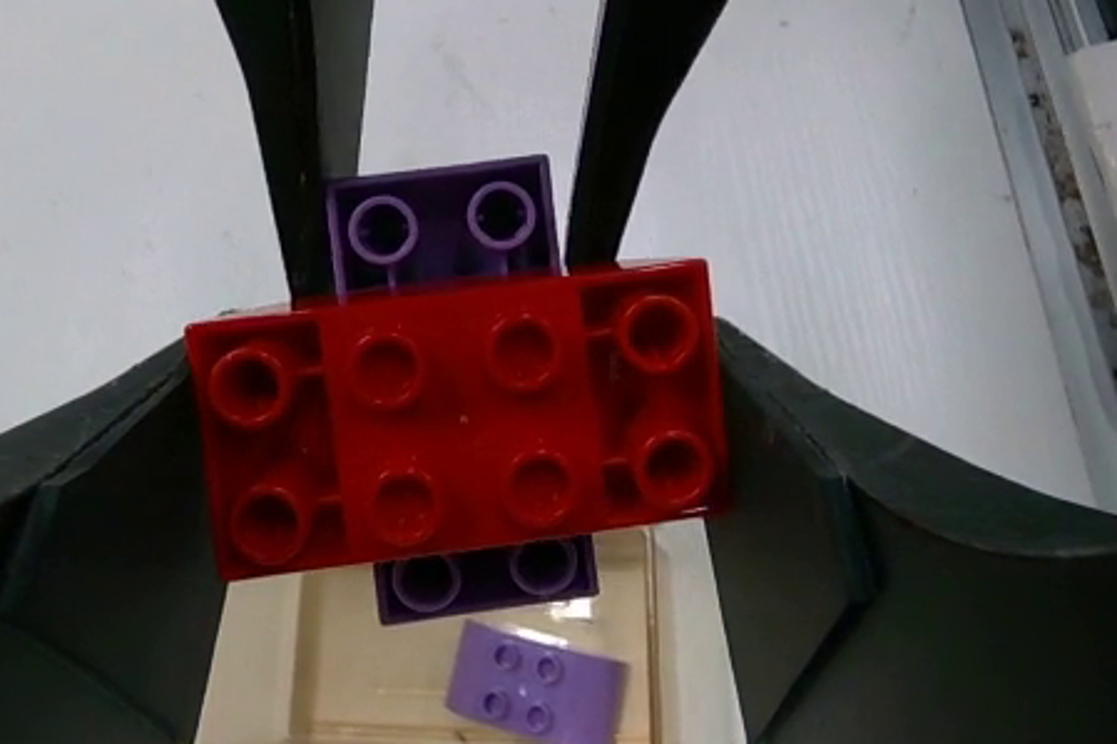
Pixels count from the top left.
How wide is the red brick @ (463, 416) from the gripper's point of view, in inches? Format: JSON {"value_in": 1.3}
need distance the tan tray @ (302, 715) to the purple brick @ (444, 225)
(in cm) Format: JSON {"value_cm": 31.6}
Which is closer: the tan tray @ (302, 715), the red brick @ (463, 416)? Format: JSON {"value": "red brick"}
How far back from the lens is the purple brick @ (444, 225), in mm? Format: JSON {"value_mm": 138}
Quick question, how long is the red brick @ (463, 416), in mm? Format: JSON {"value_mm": 63}
